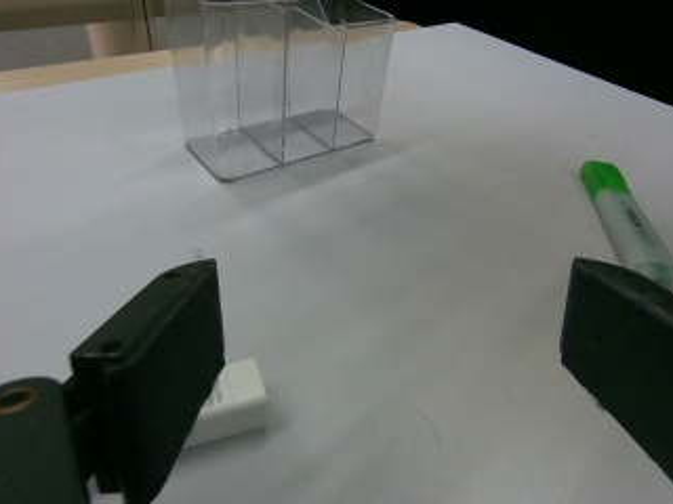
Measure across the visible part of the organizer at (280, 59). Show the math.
Physical span: about 13.2 cm
Edge pixels: (177, 90), (381, 90)
Apparent span = 381 - 177 = 204 px
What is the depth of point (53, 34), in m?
1.697
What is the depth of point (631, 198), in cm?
29.8
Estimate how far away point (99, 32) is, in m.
1.781
